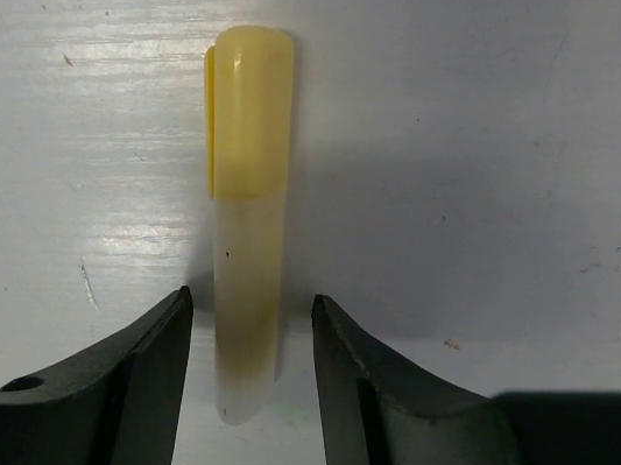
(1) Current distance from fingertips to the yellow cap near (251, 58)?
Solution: 76 mm away.
